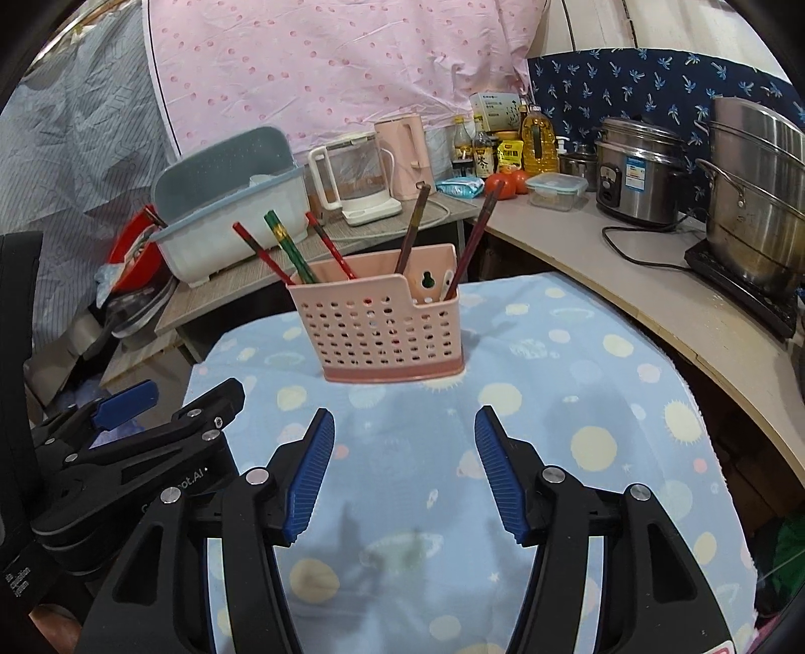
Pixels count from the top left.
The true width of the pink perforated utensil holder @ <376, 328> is 18 cm.
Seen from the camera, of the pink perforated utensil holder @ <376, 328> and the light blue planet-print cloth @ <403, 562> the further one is the pink perforated utensil holder.
